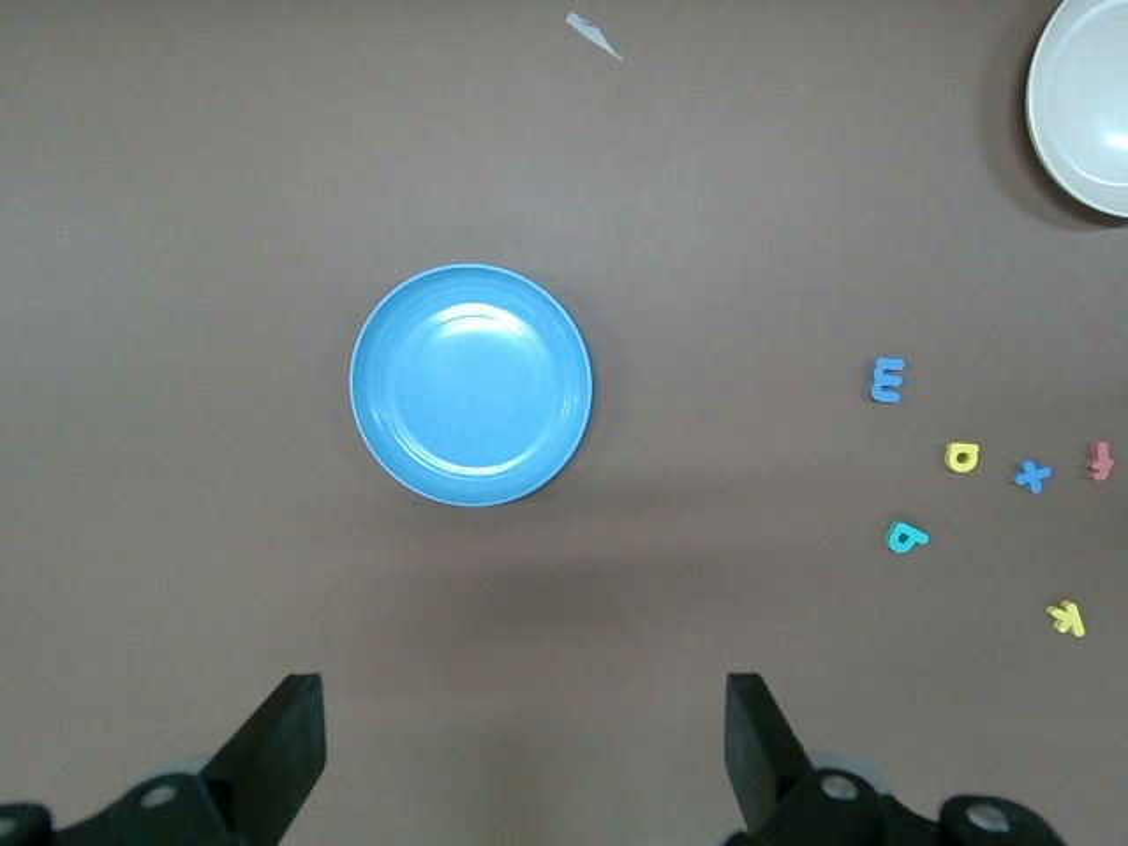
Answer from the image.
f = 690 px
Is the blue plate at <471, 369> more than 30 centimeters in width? no
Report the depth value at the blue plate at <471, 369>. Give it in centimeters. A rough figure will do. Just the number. 57
